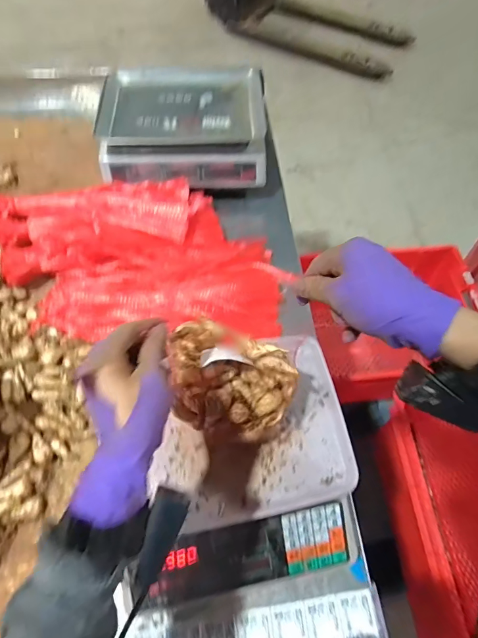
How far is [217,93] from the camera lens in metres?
0.829

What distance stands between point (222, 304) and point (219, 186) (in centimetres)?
28.4

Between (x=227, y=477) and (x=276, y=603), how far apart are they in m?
0.179

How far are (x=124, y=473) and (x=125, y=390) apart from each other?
5.9cm

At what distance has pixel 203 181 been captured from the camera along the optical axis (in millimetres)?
798

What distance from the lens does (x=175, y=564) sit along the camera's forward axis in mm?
447

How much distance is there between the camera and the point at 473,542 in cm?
69.9

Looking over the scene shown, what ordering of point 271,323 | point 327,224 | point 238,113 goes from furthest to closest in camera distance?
point 327,224 → point 238,113 → point 271,323

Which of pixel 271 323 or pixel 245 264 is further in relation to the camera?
pixel 245 264

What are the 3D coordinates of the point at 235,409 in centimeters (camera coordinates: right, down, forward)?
(-0.3, 9.8, 40.8)

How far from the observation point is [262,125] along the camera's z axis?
766 millimetres

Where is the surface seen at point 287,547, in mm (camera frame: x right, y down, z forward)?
(61, 283, 460)

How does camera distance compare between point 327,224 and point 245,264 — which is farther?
point 327,224

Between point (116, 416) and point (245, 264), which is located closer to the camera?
point (116, 416)

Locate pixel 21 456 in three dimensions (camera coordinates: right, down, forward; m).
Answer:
(-0.309, 0.196, 0.548)

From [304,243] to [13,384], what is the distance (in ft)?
5.456

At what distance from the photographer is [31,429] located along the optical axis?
0.570 meters

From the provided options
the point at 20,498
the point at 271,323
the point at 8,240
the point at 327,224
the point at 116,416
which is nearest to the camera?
the point at 116,416

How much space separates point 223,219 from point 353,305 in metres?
0.567

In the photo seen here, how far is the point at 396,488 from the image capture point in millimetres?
979

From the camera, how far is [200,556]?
0.451 m

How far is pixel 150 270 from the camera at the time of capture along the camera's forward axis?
71.8cm

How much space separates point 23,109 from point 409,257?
1.239m
